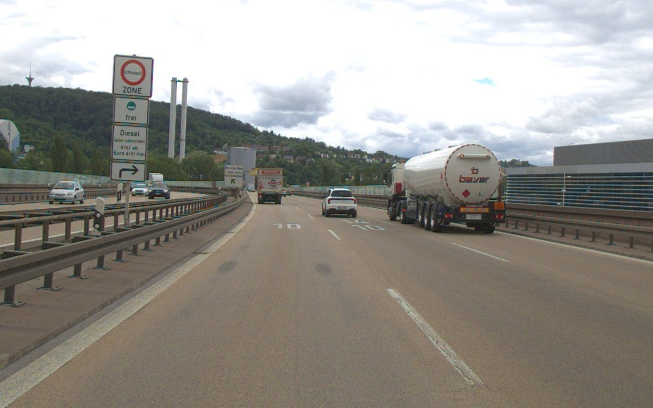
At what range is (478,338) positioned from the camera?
26.2 ft

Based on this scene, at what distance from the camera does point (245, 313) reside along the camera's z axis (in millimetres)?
9375

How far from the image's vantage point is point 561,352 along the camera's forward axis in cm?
745

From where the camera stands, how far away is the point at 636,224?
23.5 m

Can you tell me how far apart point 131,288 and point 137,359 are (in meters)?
4.34

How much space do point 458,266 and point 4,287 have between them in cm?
1052

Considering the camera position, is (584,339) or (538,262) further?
(538,262)

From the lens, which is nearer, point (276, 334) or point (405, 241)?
point (276, 334)

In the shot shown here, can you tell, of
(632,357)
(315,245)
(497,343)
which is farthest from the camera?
(315,245)

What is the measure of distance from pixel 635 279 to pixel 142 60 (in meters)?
11.0

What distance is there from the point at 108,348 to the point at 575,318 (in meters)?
5.79

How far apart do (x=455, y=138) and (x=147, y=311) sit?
65.4 feet

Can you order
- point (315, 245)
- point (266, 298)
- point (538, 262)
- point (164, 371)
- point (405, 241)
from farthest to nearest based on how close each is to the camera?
1. point (405, 241)
2. point (315, 245)
3. point (538, 262)
4. point (266, 298)
5. point (164, 371)

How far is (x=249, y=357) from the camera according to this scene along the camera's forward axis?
6.89 m

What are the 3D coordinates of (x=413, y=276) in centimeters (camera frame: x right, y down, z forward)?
(164, 130, 1392)

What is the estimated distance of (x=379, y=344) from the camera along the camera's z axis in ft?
25.0

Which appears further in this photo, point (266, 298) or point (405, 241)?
point (405, 241)

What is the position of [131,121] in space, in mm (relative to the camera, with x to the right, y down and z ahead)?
(-4227, -1701, 15800)

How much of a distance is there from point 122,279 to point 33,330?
14.2 ft

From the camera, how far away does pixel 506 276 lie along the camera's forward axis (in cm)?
1429

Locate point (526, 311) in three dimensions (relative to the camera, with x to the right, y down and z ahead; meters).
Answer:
(2.71, 1.38, 9.96)

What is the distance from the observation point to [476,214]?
89.8ft

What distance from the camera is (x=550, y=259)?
18.3 meters
